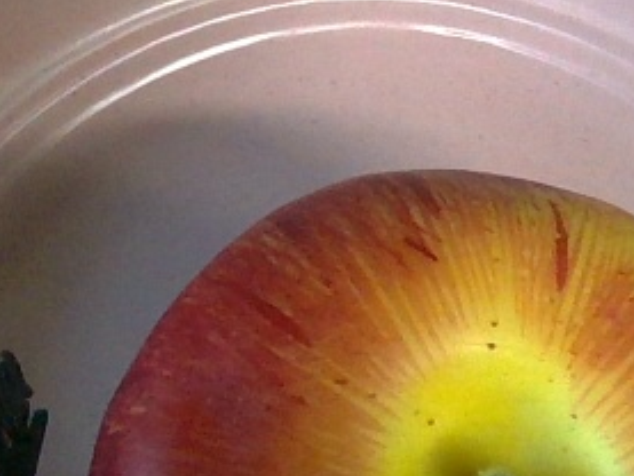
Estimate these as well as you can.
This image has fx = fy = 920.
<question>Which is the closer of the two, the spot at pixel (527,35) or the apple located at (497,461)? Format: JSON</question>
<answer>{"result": "apple located at (497,461)"}</answer>
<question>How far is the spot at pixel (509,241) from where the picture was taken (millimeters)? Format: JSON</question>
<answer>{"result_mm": 81}</answer>
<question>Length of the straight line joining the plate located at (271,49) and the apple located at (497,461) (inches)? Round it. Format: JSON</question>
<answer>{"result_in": 4}</answer>
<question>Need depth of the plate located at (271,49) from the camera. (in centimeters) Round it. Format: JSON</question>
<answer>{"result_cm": 15}</answer>
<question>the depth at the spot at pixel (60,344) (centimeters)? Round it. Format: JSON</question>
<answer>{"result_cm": 13}</answer>
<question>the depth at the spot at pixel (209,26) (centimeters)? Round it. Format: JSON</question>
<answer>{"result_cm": 14}</answer>
